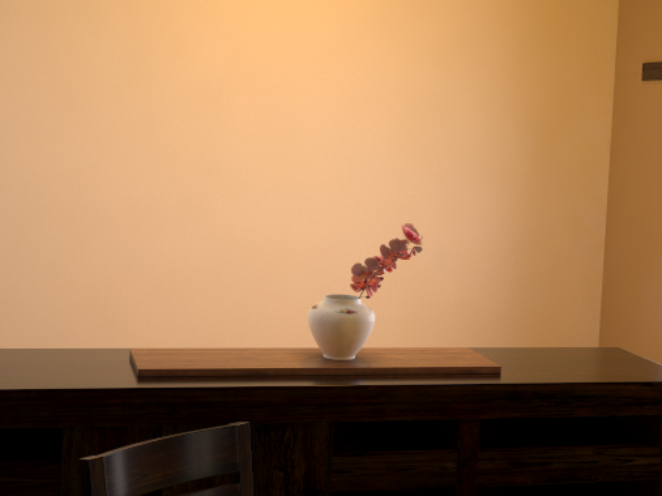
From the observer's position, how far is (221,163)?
6.54m

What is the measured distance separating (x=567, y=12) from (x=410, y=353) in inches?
164

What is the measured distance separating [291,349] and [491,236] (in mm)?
3812

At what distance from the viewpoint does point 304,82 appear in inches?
260

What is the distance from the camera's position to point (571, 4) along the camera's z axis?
6.95m

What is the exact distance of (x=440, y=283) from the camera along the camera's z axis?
6950mm

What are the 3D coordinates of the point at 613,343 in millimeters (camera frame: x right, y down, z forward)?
(1725, 586, 7074)

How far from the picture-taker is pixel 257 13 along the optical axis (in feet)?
21.3

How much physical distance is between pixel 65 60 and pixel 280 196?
140 cm

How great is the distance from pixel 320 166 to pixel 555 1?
1777 mm

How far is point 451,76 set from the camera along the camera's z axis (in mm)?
6817

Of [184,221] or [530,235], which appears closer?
[184,221]

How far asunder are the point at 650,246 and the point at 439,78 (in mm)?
1571

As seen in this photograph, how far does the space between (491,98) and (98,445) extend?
14.7ft

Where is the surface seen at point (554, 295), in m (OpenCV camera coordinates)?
(1.38, 0.29, 7.14)

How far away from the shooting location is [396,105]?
6753mm

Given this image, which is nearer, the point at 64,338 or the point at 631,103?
the point at 64,338

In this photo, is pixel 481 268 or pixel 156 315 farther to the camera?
pixel 481 268

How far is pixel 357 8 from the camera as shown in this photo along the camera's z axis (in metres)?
6.63

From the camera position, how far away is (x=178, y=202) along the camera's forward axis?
651 cm

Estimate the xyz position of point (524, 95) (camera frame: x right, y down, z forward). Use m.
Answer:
(1.17, -0.92, 6.94)
